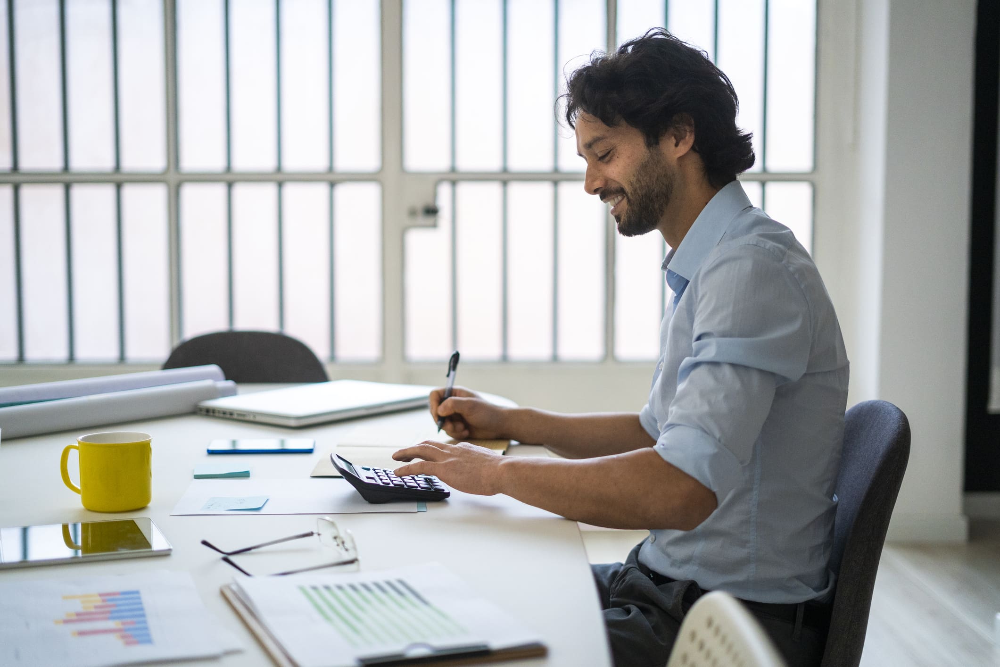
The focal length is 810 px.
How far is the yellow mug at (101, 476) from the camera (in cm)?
110.1
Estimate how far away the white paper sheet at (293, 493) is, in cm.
118.1
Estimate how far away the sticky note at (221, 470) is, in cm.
129.7
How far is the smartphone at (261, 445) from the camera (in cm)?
147.9
